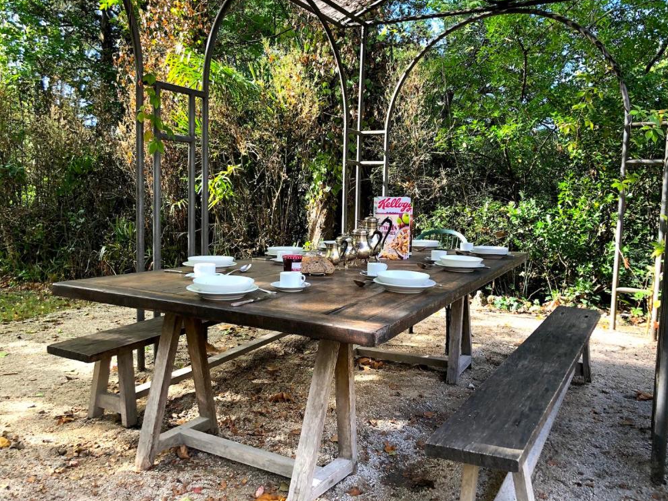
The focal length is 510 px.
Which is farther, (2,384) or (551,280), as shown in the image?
(551,280)

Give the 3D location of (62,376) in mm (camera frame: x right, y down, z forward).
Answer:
(-1667, 776, 3152)

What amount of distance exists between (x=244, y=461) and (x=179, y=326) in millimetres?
595

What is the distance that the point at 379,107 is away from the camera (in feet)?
19.8

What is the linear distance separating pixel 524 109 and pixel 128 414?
5.86 metres

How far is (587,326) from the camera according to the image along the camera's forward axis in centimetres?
273

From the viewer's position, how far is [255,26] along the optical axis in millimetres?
8830

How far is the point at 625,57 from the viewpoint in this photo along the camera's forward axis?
6.13 metres

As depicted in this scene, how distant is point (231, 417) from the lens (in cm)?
257

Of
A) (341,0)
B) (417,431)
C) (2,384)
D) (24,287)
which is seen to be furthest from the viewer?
(24,287)

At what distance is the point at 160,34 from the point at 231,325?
373cm

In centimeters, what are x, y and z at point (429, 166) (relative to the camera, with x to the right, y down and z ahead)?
(118, -104, 633)

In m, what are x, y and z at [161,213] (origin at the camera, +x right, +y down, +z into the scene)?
(-2.12, -0.46, 6.31)

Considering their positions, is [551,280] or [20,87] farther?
[20,87]

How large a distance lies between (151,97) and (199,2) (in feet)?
12.9

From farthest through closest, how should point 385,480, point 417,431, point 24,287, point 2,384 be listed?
1. point 24,287
2. point 2,384
3. point 417,431
4. point 385,480

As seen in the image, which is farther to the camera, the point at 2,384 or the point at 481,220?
the point at 481,220

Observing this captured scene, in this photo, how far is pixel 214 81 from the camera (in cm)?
571

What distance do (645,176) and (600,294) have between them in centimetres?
126

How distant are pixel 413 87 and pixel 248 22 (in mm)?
4311

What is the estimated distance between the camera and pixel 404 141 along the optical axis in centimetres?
613

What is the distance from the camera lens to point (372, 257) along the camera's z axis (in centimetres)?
281

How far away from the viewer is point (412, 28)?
737 centimetres
